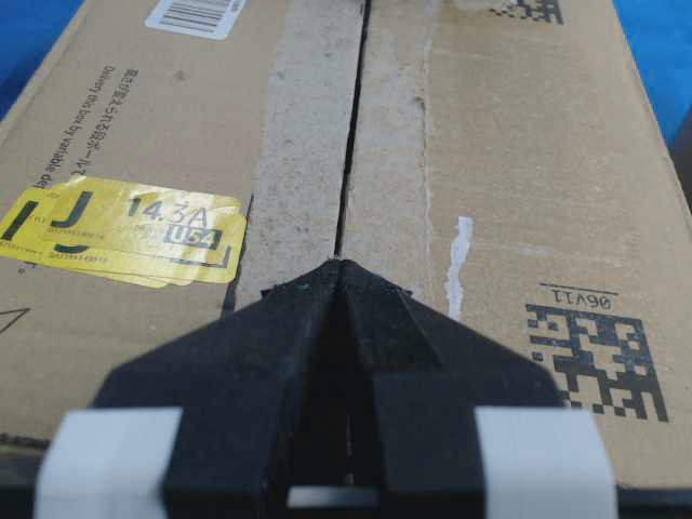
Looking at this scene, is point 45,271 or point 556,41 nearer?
point 45,271

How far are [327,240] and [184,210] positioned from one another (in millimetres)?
42

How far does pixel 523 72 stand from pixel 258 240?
0.445 feet

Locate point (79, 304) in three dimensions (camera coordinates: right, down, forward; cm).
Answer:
(-6.6, 1.3, 17.9)

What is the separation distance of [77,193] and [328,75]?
0.102 metres

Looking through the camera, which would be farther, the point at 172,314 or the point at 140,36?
the point at 140,36

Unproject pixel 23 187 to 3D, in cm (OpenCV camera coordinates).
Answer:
(-9.0, -2.0, 19.9)

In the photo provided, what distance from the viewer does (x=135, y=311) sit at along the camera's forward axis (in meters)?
0.177

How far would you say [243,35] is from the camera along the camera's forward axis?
26.5 cm

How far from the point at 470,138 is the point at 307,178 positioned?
61 millimetres

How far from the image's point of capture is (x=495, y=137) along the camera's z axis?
0.773 feet

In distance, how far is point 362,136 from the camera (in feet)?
0.750

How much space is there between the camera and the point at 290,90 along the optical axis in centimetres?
24.3

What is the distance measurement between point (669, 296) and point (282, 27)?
0.172 metres

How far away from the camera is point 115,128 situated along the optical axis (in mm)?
220

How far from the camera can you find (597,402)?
0.590ft

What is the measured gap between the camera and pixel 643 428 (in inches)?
6.99

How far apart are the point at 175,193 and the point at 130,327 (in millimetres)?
46

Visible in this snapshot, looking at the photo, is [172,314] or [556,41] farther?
[556,41]

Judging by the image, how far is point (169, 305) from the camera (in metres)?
0.184

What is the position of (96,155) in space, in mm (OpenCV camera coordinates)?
(-72, -31, 211)
